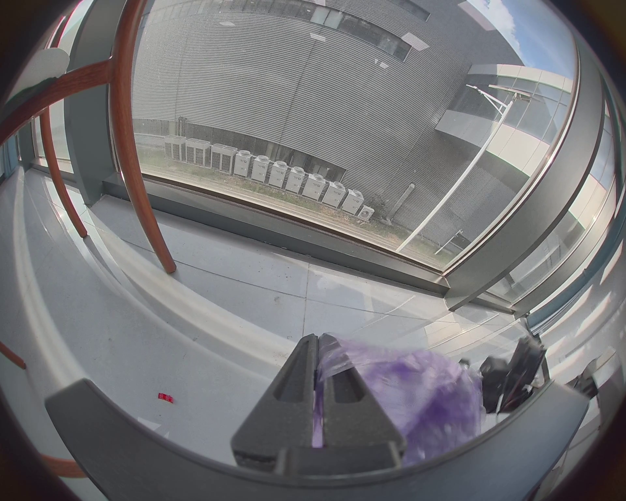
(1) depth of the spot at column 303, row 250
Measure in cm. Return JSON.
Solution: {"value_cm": 51.2}
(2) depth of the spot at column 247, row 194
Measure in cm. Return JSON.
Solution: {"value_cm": 48.4}
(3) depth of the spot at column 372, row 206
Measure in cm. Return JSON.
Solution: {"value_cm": 50.7}
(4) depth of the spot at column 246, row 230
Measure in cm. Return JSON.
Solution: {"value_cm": 46.1}
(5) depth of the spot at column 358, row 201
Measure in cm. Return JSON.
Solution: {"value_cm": 49.9}
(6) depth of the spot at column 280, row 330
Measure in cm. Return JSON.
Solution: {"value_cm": 35.4}
